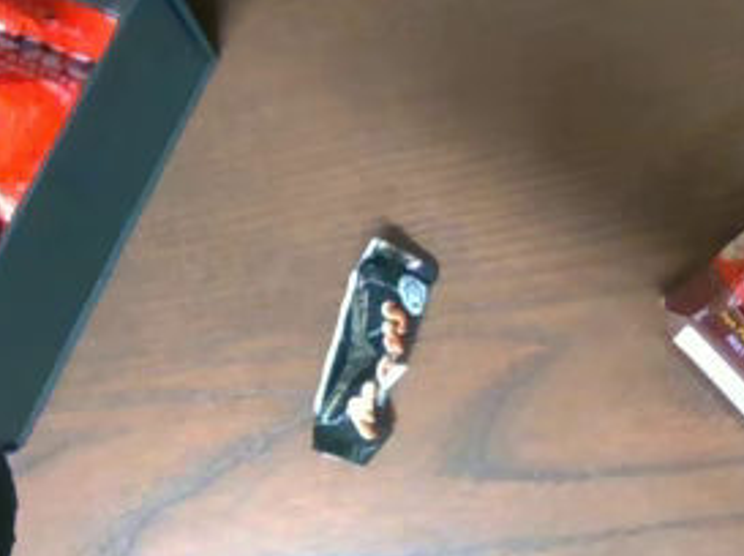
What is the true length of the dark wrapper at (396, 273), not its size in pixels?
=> close to 8.2 cm
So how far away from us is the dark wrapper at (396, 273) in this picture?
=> The dark wrapper at (396, 273) sits about 34.1 cm away.
